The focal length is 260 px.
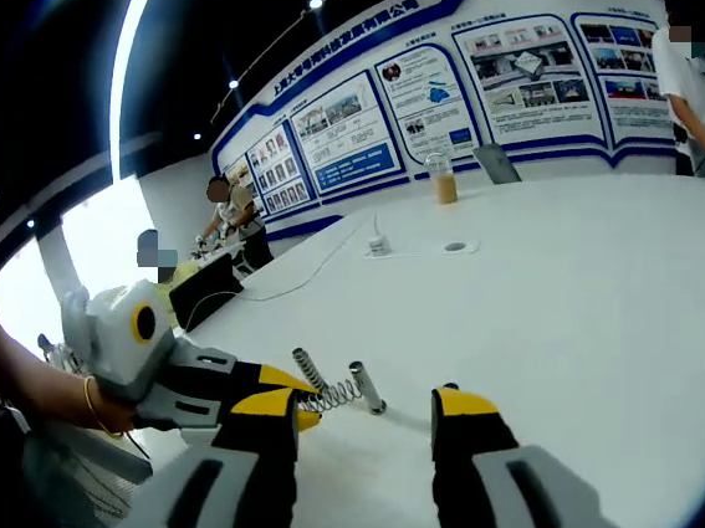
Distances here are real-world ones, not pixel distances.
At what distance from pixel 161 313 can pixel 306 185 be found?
3.191 meters

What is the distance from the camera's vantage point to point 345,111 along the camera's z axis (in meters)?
2.303

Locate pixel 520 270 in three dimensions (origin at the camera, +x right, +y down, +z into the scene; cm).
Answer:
(23.9, 0.8, 31.8)

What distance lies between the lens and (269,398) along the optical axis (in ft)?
0.288

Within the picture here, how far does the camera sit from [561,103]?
3.816 feet

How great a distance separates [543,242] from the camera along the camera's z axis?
1.163 ft

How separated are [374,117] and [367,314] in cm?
231.0

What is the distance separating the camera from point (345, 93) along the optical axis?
86.36 inches

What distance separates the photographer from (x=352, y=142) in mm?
2449

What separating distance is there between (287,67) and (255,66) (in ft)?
1.843

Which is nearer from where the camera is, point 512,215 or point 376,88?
point 512,215

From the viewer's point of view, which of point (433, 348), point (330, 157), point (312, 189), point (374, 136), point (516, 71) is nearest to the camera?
point (433, 348)

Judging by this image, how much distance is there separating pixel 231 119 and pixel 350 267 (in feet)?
13.272

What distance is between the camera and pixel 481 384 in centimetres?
18.8

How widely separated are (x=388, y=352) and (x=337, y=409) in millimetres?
88

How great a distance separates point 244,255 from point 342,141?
151.8cm

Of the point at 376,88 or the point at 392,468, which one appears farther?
the point at 376,88

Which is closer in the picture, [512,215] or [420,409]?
[420,409]

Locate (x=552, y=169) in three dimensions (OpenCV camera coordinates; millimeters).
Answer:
(1525, -743, 1481)

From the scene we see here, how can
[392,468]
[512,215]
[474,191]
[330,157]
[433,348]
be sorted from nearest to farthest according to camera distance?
1. [392,468]
2. [433,348]
3. [512,215]
4. [474,191]
5. [330,157]

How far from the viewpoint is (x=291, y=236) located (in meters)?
3.865

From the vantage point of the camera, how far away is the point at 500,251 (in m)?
0.389

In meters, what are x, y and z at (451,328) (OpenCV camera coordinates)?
(0.111, 0.073, 0.272)
